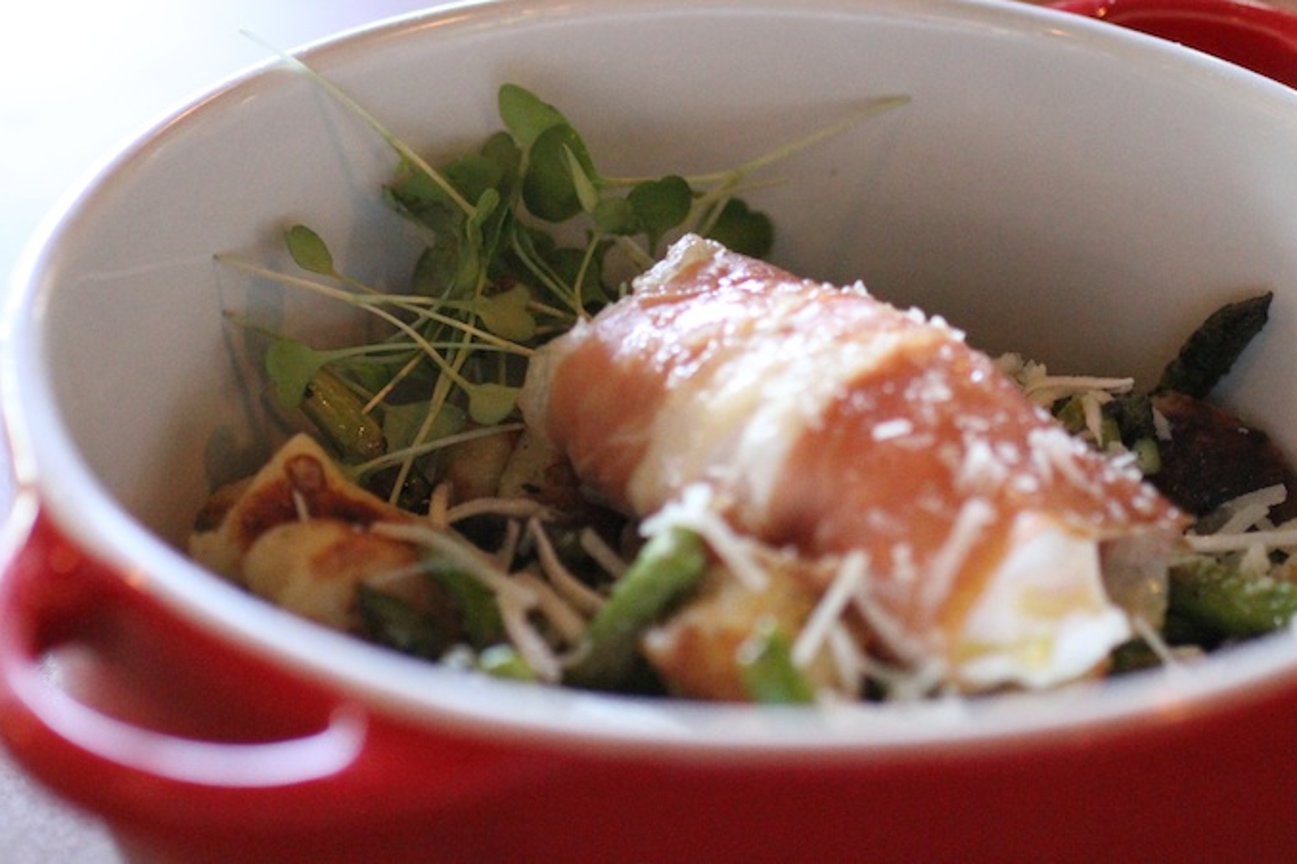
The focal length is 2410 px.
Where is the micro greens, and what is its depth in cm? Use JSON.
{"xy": [491, 278], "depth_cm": 26.7}
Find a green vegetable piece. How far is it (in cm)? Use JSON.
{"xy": [638, 608], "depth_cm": 20.6}
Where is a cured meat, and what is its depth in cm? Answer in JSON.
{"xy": [857, 456], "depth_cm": 21.2}
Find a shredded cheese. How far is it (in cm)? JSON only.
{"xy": [830, 608], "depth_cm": 20.1}
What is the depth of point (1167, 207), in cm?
26.5
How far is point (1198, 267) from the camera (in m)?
0.265
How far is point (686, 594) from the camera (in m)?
0.208
